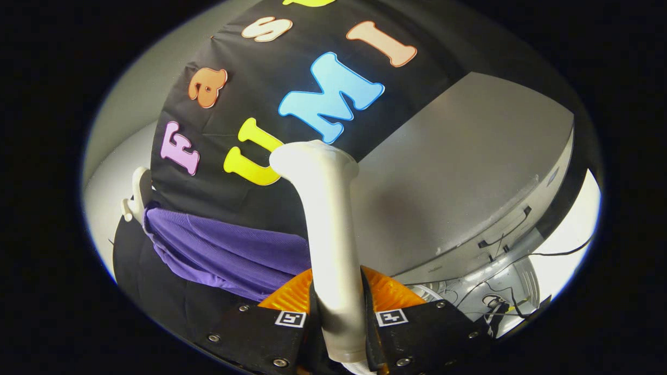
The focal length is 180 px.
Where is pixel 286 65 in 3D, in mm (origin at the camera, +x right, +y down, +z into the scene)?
(-183, -536, 503)

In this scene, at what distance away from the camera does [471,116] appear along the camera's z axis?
0.757 feet

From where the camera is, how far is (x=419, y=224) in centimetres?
23.8

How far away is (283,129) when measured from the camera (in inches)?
26.38

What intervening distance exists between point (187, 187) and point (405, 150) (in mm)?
1100

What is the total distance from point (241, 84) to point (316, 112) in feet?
1.20

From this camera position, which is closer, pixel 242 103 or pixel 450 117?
pixel 450 117

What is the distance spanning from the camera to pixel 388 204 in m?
0.31

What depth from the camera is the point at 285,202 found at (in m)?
0.86

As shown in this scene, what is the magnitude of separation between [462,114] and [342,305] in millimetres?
387

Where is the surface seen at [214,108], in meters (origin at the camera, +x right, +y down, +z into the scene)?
(-0.542, -0.412, 0.591)

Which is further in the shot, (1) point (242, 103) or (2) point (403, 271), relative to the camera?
(1) point (242, 103)

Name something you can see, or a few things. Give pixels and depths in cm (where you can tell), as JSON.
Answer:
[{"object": "white hanger", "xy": [138, 195]}, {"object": "purple garment", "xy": [226, 250]}, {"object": "white garment steamer", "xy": [329, 233], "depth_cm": 11.5}]

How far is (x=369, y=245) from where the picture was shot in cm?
29.2

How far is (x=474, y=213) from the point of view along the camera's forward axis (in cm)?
17.4

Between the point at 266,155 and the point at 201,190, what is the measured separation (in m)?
0.49

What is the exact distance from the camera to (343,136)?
68.0 centimetres

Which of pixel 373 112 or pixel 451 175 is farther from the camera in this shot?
pixel 373 112
